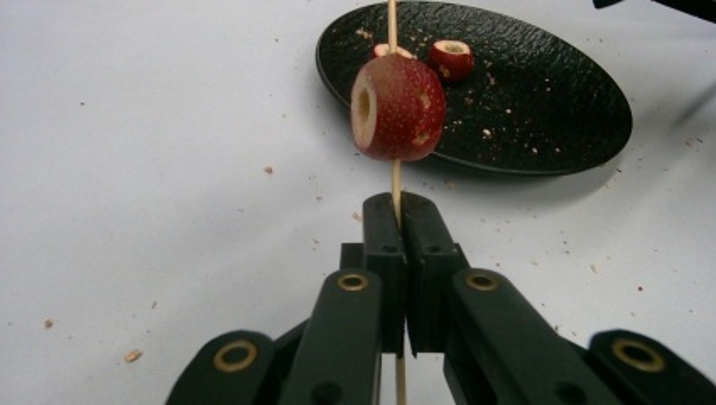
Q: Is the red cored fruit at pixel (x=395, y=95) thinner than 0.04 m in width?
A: yes
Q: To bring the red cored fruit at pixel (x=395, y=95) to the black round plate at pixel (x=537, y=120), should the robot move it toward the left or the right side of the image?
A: right
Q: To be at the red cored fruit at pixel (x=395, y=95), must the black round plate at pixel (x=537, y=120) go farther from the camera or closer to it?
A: closer
